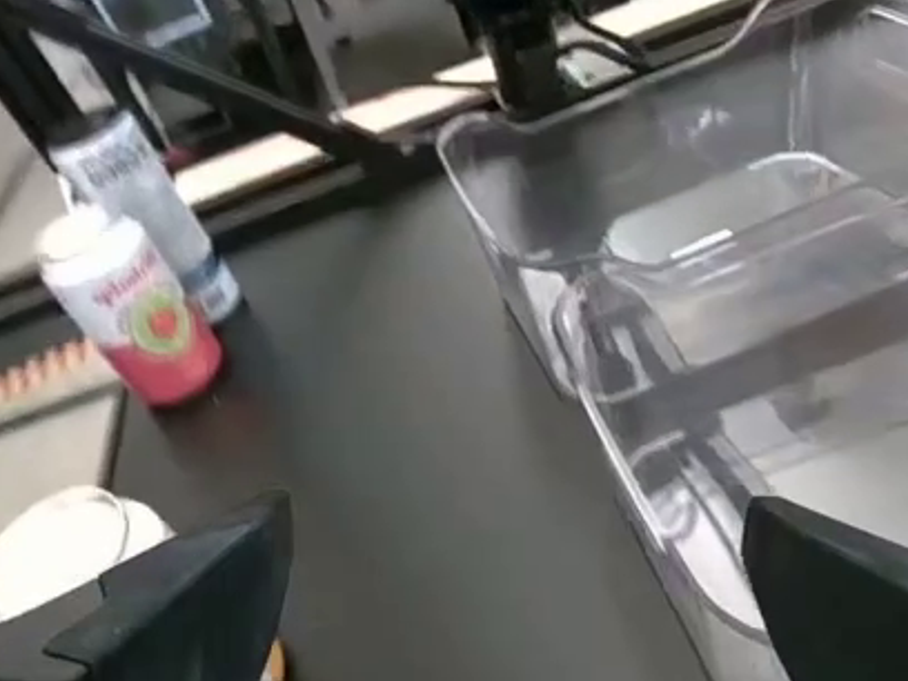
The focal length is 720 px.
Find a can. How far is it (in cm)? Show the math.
Position in the image: (110, 279)
Opposite edges: (64, 216), (193, 394)
Size in the image = sqrt((193 - 64)^2 + (394 - 216)^2) = 220 px
Actual size ≈ 13.6 cm
Depth = focal length * actual size / size in the image = 720 * 13.6 / 220 = 44.5 cm
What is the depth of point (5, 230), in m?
2.784
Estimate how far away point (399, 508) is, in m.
0.387
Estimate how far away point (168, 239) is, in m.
0.510
